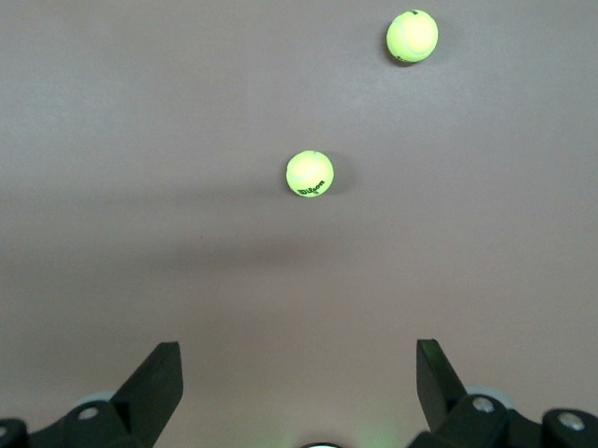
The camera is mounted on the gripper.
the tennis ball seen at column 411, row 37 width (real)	0.07 m
